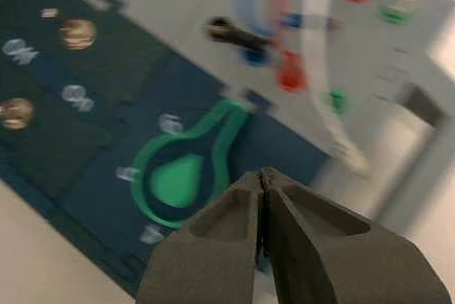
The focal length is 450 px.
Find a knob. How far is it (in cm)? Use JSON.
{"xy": [185, 176], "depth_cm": 20.0}
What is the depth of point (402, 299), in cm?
7.1
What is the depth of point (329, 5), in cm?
22.4
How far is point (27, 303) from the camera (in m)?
0.30
